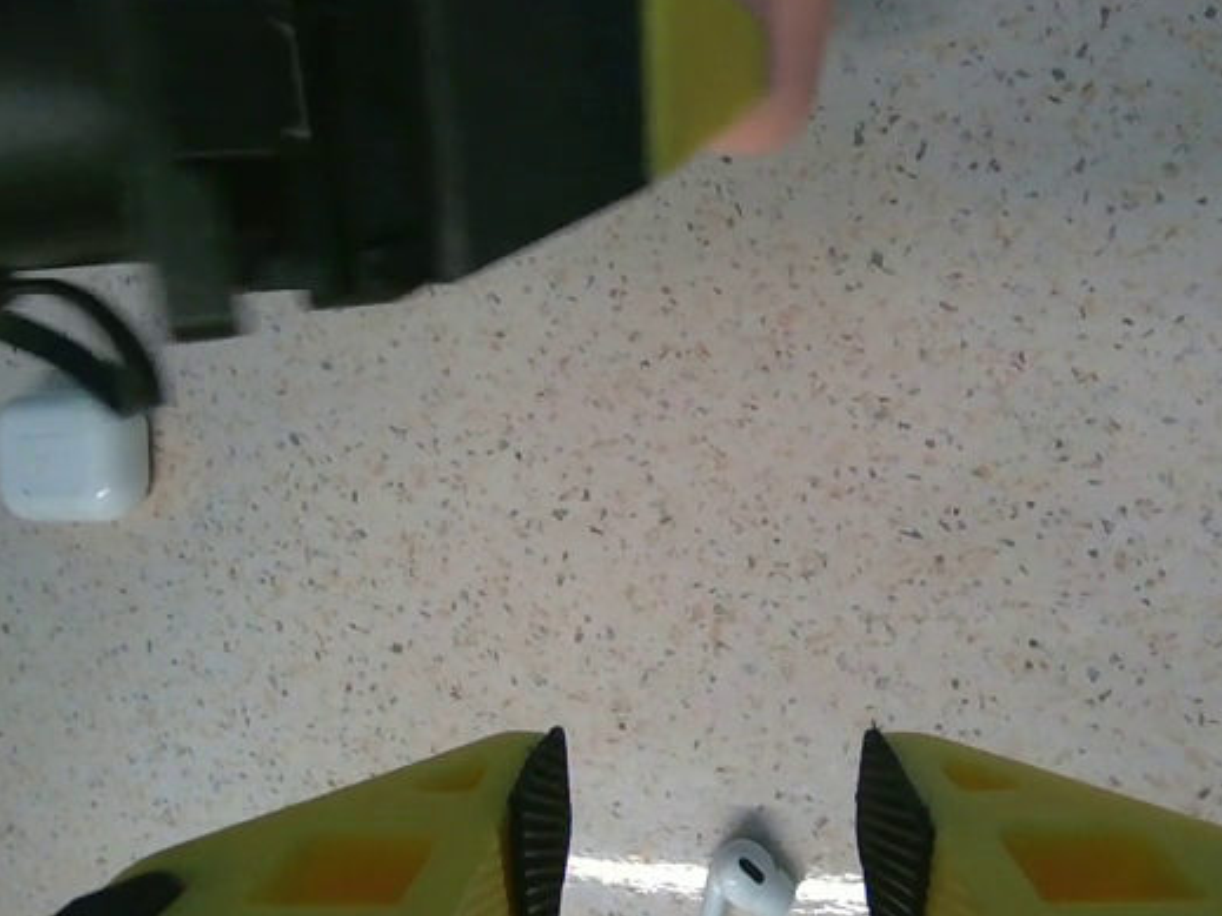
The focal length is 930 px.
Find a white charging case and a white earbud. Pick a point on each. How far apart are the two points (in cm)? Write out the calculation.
White charging case: at (74, 455), depth ≈ 30.0 cm
White earbud: at (745, 888), depth ≈ 23.3 cm
Gap across the image ≈ 24.3 cm
Depth gap = 30.0 - 23.3 = 6.7 cm
Distance = sqrt(gap across the image^2 + depth gap^2) = sqrt(24.3^2 + 6.7^2) = 25.2 cm
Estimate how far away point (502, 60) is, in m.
0.125
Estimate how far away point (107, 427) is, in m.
0.300
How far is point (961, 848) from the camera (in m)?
0.065
